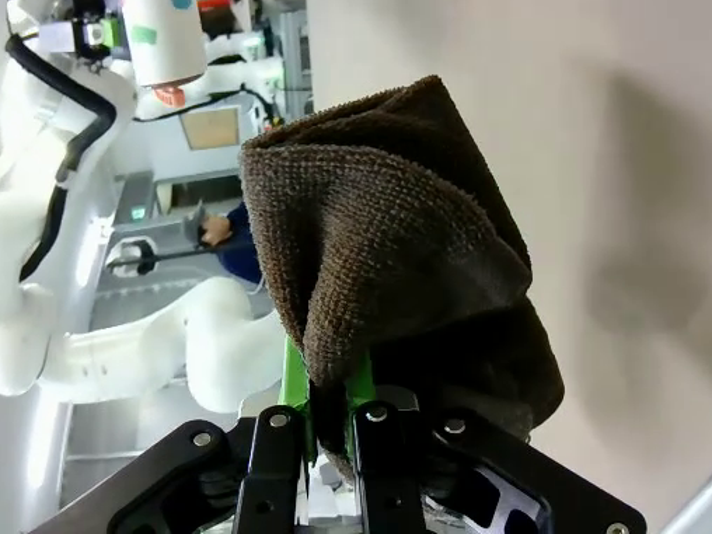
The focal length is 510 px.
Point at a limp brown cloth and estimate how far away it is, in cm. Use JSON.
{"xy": [394, 257], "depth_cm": 11.7}
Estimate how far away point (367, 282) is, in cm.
11.7
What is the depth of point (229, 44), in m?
2.410
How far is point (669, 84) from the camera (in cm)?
14.3
